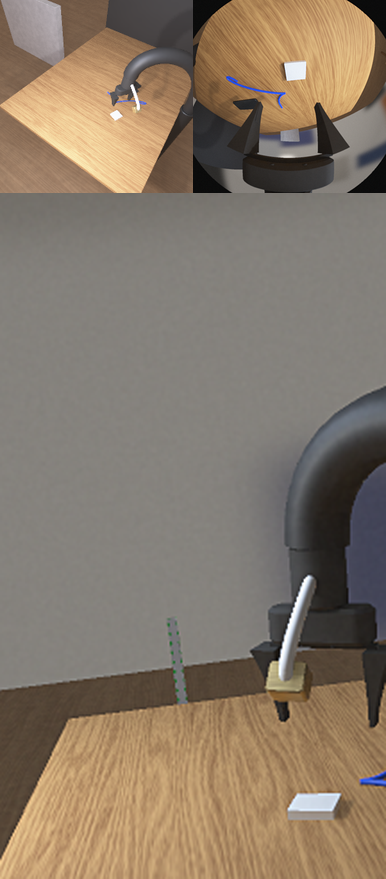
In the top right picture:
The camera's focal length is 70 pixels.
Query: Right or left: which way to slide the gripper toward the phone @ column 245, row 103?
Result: left
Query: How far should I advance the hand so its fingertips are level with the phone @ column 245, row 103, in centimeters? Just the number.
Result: 8
